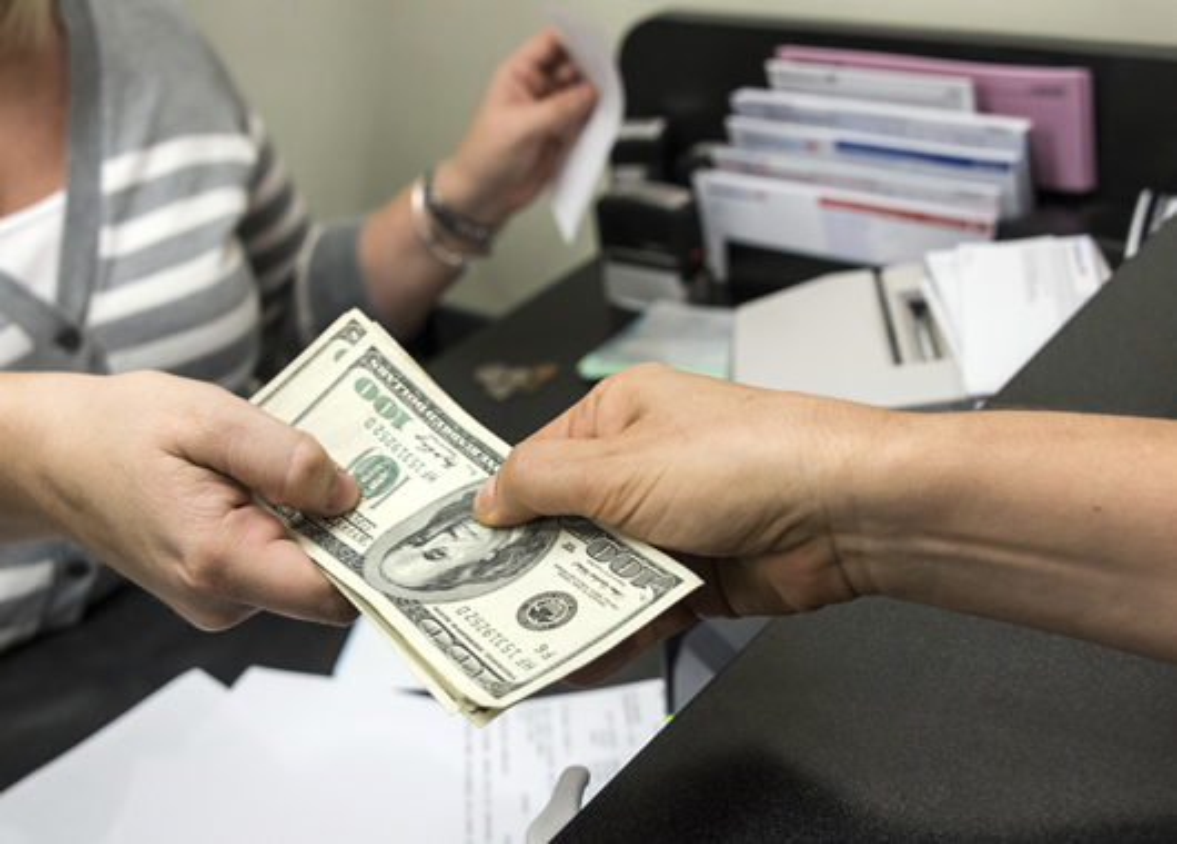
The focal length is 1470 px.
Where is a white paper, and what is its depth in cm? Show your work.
Position in the image: (825, 220)
Edges: (700, 212), (991, 234)
Apparent size = sqrt((991 - 700)^2 + (234 - 212)^2) = 292 px
Actual size: about 17.2 cm
Distance from the camera = focal length * actual size / apparent size = 1470 * 17.2 / 292 = 86.6 cm
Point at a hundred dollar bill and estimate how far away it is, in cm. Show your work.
Position in the image: (436, 538)
Edges: (289, 369), (582, 662)
Apparent size = sqrt((582 - 289)^2 + (662 - 369)^2) = 414 px
Actual size: about 16.4 cm
Distance from the camera = focal length * actual size / apparent size = 1470 * 16.4 / 414 = 58.2 cm
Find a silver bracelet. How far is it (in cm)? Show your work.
Position in the image: (429, 232)
Edges: (414, 183), (458, 269)
Apparent size = sqrt((458 - 414)^2 + (269 - 183)^2) = 97 px
Actual size: about 5.9 cm
Distance from the camera = focal length * actual size / apparent size = 1470 * 5.9 / 97 = 89.4 cm
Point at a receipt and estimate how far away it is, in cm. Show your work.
Position in the image: (594, 129)
Edges: (571, 240), (591, 27)
Apparent size = sqrt((591 - 571)^2 + (240 - 27)^2) = 214 px
Actual size: about 12.3 cm
Distance from the camera = focal length * actual size / apparent size = 1470 * 12.3 / 214 = 84.5 cm
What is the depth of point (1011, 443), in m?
0.514
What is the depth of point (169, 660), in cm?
72.6
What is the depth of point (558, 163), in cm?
89.1
